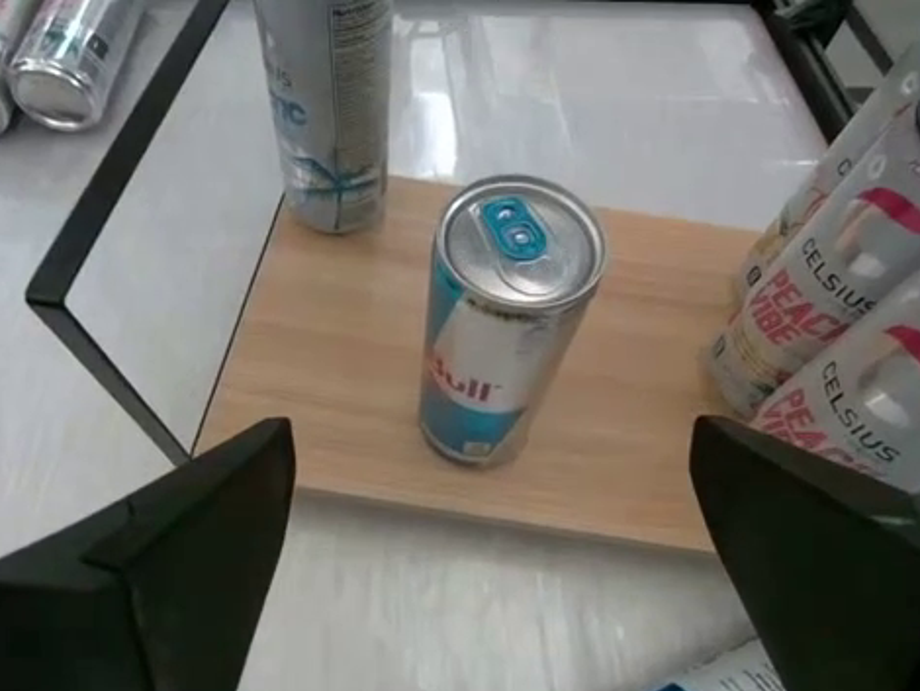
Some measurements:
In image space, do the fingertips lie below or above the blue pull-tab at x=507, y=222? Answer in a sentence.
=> The fingertips appear below the blue pull-tab at x=507, y=222 in the picture.
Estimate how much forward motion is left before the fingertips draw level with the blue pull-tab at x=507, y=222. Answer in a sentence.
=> Along where the gripper points, the separation between its tips and the blue pull-tab at x=507, y=222 is 105 millimetres.
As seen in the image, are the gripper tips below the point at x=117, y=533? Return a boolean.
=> False.
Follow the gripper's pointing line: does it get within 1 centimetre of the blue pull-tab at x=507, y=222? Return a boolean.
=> false
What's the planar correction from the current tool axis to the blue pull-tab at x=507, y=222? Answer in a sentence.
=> In gripper coordinates, pointing the fingers straight at the blue pull-tab at x=507, y=222 calls for a shift of 13 millimetres to the right and 23 millimetres up.
